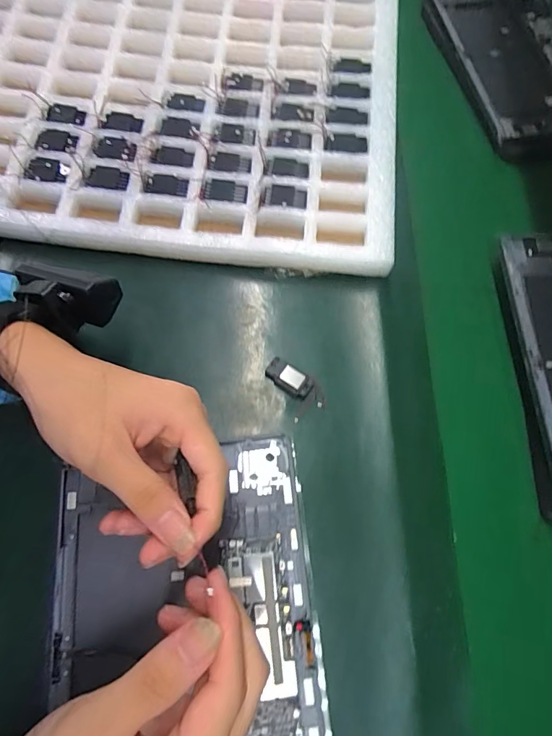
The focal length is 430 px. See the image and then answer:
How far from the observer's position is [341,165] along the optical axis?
402 millimetres

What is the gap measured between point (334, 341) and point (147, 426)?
0.631 ft

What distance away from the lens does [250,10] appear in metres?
0.47

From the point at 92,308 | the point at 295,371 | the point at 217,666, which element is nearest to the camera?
the point at 217,666

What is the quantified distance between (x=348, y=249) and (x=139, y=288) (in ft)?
0.61

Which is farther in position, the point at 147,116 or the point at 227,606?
the point at 147,116

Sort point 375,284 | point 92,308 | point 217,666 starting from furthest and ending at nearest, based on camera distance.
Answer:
point 375,284 > point 92,308 > point 217,666

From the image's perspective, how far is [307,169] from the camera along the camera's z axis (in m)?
0.41

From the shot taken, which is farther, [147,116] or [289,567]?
[147,116]

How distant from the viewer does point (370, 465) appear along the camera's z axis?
0.34 m

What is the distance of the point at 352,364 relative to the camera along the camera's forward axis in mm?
358

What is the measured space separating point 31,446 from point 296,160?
18.30 inches

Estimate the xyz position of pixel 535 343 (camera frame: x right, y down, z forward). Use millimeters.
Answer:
(217, -21, 357)

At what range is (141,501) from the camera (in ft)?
0.69

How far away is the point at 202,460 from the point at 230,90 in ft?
1.27

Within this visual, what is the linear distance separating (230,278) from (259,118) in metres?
0.17

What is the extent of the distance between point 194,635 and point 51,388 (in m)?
0.14

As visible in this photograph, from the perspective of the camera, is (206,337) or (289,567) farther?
(206,337)

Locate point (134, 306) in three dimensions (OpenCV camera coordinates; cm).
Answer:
(-12.4, -5.3, 37.2)

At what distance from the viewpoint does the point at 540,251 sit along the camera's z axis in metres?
0.39

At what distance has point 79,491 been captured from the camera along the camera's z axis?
0.992 feet

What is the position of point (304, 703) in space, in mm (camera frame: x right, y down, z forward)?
(18, 211, 268)

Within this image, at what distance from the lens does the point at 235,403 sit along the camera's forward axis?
13.65 inches
